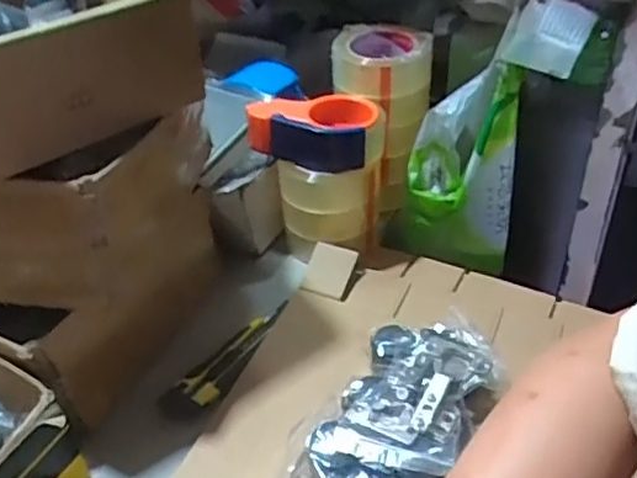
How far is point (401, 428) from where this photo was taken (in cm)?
55.7

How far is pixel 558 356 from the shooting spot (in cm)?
38.8

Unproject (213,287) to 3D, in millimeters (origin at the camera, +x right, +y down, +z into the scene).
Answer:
(-117, 54, 768)

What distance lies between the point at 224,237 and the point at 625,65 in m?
0.47

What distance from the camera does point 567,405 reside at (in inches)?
14.02

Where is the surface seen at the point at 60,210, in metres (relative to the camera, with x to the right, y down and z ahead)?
(-0.200, -0.023, 0.533)

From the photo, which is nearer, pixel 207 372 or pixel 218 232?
pixel 207 372

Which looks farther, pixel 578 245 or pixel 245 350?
pixel 578 245

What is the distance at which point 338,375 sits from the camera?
2.186 ft

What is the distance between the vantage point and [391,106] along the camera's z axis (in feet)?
2.72

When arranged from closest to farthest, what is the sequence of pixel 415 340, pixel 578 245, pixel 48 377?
pixel 48 377, pixel 415 340, pixel 578 245

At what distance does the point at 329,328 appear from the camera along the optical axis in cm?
71.5

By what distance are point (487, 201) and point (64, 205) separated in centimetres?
53.2

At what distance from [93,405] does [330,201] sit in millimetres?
325

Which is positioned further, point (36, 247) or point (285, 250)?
point (285, 250)

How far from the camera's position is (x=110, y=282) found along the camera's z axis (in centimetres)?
59.0

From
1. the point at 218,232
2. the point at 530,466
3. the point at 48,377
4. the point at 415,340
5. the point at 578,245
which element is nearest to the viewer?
the point at 530,466

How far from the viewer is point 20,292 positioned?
1.942 ft

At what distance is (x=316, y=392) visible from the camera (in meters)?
0.66

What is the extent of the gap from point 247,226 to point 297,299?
0.12 metres

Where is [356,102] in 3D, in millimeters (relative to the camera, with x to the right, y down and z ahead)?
(45, -161, 814)

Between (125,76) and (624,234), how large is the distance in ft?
2.36

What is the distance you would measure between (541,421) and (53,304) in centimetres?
41.8
